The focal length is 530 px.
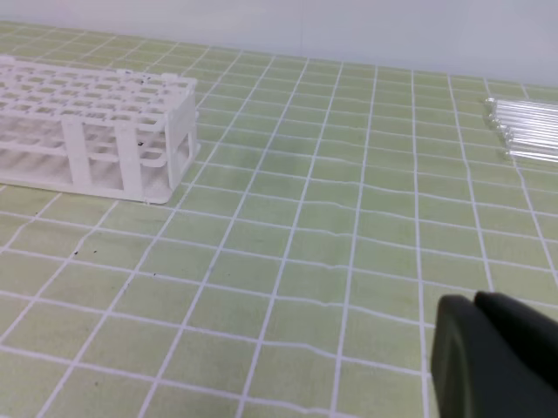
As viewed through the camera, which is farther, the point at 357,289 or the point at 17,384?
the point at 357,289

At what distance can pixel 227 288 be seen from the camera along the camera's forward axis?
35.1 centimetres

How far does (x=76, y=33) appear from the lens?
30.40 inches

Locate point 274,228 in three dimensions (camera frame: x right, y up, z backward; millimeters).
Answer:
(3, -4, -409)

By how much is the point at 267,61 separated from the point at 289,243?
40.7cm

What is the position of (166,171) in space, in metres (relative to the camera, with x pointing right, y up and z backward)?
(-0.087, 0.044, -0.446)

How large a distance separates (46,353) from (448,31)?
0.624 m

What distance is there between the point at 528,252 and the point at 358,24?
0.432 metres

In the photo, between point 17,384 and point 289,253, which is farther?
point 289,253

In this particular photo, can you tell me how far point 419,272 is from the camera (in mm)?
375

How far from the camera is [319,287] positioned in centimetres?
35.6

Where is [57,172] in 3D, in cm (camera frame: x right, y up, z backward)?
(-17.5, 4.2, -44.1)

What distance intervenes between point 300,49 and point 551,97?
13.02 inches

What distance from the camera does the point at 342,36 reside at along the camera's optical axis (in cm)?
72.6

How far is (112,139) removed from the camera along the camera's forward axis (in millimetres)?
417

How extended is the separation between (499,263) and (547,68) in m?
0.432

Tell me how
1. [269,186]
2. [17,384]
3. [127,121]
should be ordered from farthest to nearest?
[269,186] → [127,121] → [17,384]

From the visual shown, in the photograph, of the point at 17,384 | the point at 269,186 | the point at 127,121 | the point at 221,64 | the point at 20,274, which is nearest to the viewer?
the point at 17,384

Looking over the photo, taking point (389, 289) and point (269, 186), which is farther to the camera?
point (269, 186)

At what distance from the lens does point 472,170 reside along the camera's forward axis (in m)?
0.502

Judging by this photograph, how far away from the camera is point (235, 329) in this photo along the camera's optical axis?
0.321 m

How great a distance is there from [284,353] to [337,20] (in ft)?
1.779

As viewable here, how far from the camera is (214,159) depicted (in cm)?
49.3
